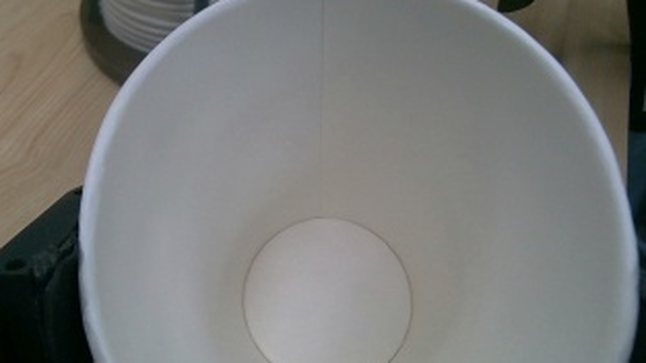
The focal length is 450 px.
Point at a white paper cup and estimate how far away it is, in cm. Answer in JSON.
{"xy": [351, 137], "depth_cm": 11.8}
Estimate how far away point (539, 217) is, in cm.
8.3
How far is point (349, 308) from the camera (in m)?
0.147
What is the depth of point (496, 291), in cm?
9.3
